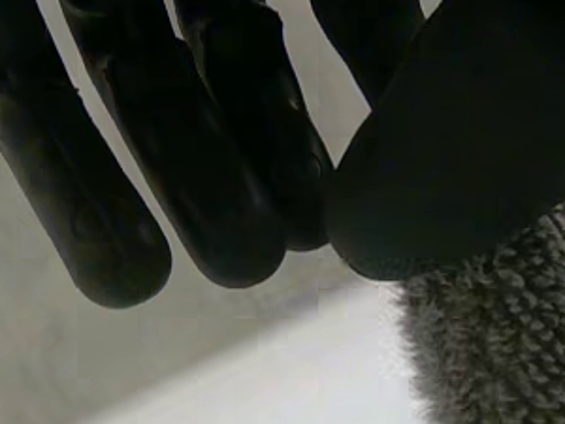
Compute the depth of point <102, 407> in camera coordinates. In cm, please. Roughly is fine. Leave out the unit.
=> 74
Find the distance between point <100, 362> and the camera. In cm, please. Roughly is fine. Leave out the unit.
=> 74
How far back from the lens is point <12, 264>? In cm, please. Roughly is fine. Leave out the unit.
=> 71
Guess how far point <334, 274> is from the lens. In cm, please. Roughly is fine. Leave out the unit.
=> 82
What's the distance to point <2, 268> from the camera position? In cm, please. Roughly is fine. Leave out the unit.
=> 71
